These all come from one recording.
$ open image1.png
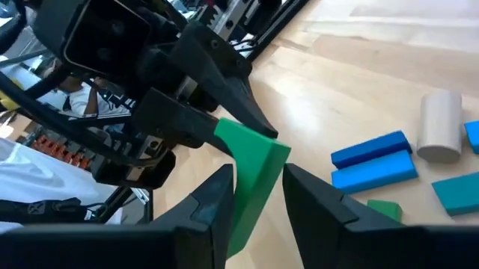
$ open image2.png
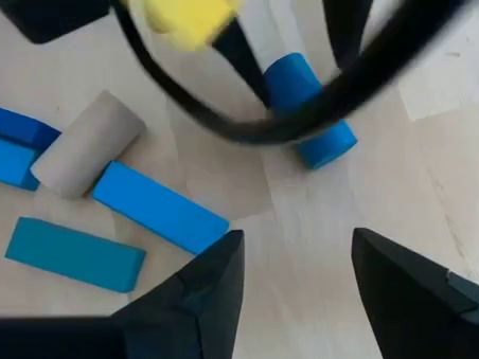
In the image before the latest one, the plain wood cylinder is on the right.
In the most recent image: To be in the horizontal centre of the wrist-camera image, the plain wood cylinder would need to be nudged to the right.
